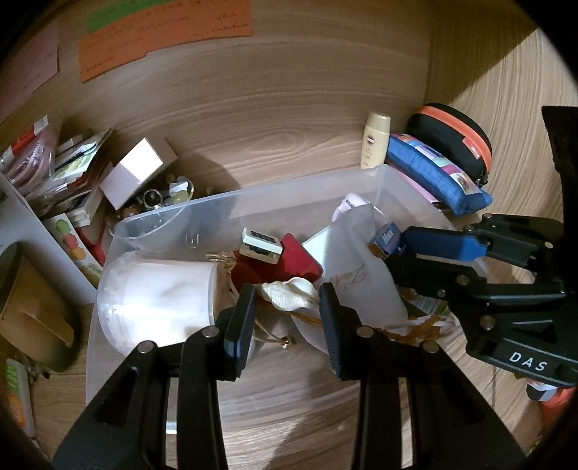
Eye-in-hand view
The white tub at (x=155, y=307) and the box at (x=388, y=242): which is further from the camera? The box
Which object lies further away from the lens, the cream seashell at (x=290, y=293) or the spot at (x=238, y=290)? The spot at (x=238, y=290)
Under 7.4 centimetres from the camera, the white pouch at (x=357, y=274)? No
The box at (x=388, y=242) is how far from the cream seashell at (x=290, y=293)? ~6.6 centimetres
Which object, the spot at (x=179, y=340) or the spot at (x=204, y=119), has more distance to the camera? The spot at (x=204, y=119)
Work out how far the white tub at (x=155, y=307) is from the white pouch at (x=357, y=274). ~10.8 centimetres
